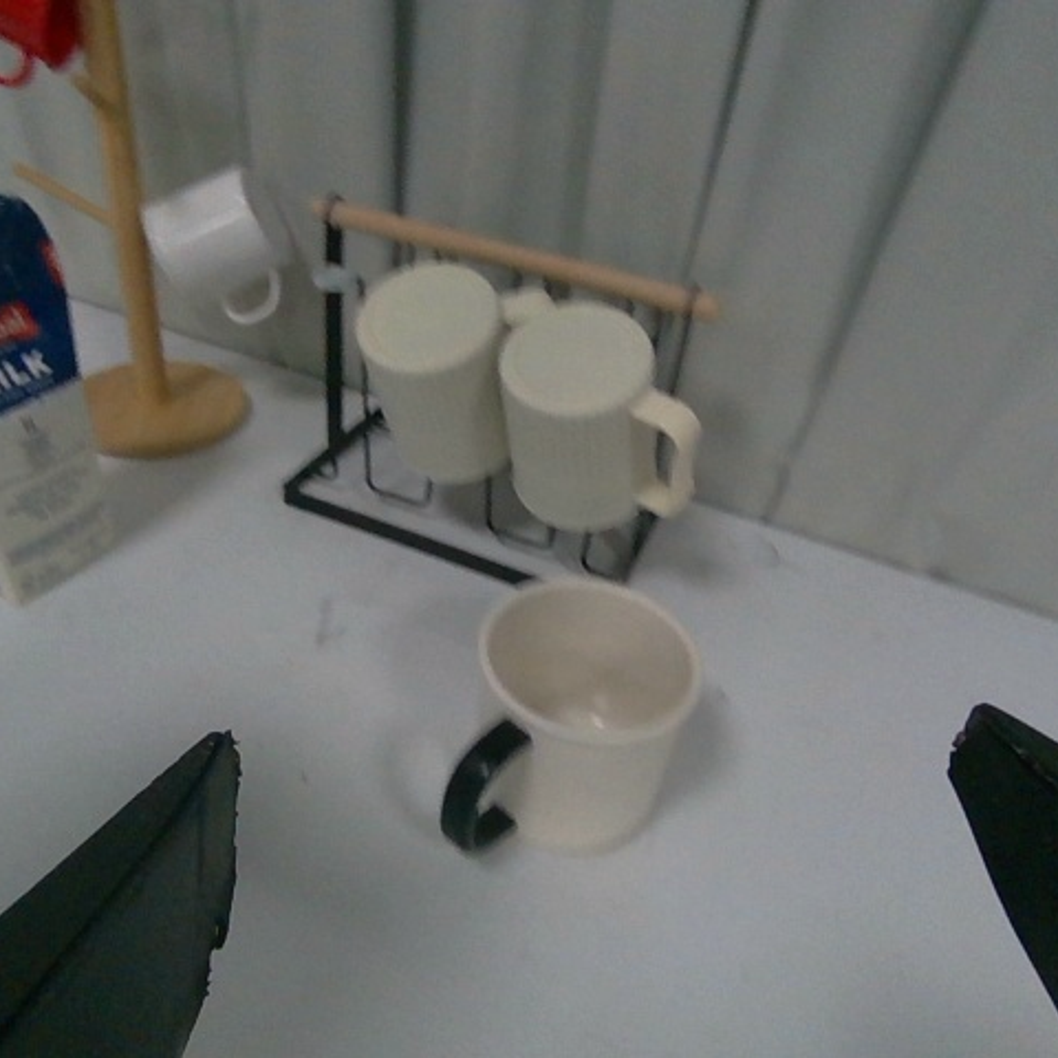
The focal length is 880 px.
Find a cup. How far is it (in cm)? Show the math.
Position in the image: (589, 671)
Endpoints: (549, 847), (609, 582)
Size in pixels = sqrt((609 - 549)^2 + (847 - 582)^2) = 272 px
Real size: about 12.0 cm
Distance = focal length * real size / size in pixels = 880 * 12.0 / 272 = 38.8 cm
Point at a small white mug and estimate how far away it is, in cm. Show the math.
Position in the image: (217, 236)
Endpoints: (168, 279), (282, 227)
Size in pixels = sqrt((282 - 168)^2 + (279 - 227)^2) = 125 px
Real size: about 7.6 cm
Distance = focal length * real size / size in pixels = 880 * 7.6 / 125 = 53.5 cm
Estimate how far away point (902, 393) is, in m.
0.491
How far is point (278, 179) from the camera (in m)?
0.565
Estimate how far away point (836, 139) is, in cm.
42.0
